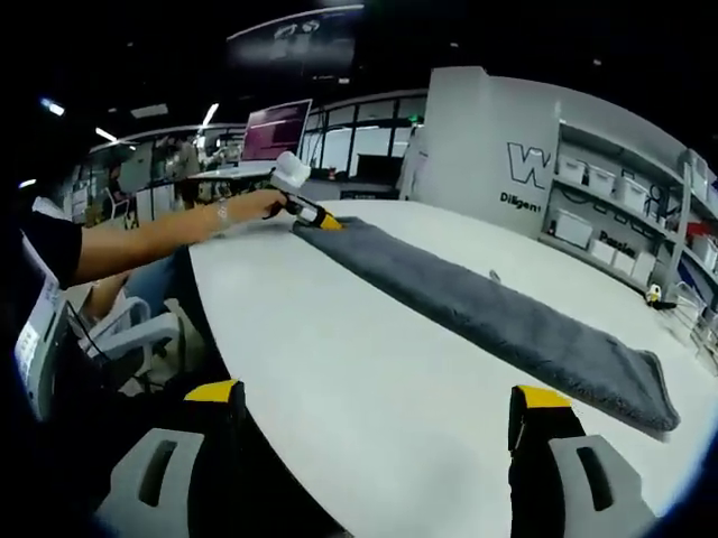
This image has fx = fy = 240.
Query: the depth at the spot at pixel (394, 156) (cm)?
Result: around 378.1 cm
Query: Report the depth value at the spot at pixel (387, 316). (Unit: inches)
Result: around 9.9 in
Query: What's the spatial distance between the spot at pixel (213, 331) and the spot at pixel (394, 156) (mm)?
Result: around 4264 mm
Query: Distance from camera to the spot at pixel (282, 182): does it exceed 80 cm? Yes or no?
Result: no
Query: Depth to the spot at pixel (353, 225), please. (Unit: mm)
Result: around 524 mm
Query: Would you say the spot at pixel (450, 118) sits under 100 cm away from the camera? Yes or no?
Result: no
